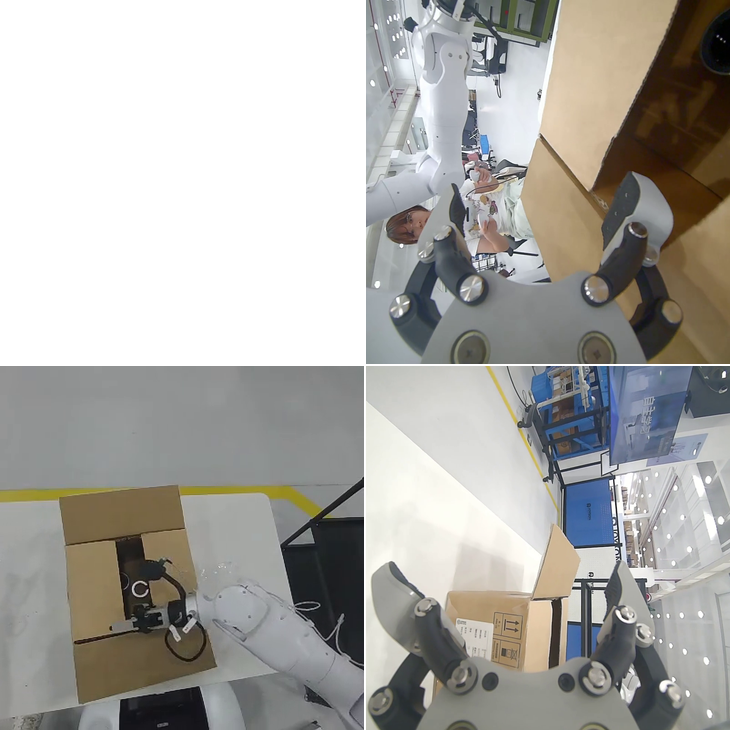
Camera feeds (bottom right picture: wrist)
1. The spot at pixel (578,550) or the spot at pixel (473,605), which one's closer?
The spot at pixel (473,605)
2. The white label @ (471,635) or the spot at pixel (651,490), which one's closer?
The white label @ (471,635)
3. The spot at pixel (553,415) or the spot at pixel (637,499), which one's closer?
The spot at pixel (553,415)
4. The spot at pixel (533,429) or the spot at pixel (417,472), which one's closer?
The spot at pixel (417,472)
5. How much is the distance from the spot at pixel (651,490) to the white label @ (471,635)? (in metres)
Approx. 5.57 meters
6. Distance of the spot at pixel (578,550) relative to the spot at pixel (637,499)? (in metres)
Approx. 2.60 meters
